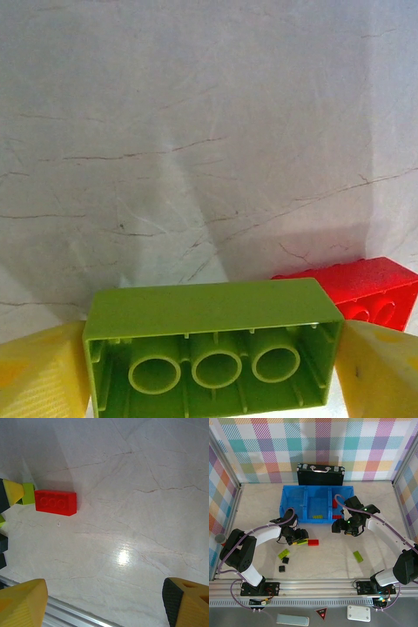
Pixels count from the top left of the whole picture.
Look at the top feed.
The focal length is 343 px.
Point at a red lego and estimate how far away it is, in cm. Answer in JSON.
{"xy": [365, 292], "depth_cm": 12.2}
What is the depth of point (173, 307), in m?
0.087
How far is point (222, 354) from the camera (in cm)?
9.0
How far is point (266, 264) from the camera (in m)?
0.126
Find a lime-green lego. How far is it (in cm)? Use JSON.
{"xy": [209, 334], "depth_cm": 8.5}
